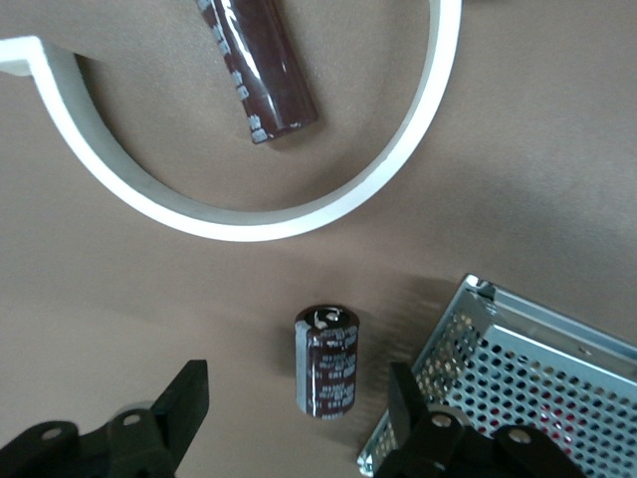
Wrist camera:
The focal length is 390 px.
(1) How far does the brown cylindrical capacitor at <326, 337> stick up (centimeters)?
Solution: 2.7 cm
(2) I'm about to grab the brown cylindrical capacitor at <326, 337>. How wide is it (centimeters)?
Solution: 2.7 cm
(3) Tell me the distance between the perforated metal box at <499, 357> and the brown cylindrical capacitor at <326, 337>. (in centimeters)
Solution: 7.1 cm
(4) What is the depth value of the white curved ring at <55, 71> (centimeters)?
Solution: 14.8 cm
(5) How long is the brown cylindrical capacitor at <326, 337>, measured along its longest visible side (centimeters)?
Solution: 5.3 cm
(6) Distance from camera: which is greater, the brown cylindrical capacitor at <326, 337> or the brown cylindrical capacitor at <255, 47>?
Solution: the brown cylindrical capacitor at <326, 337>
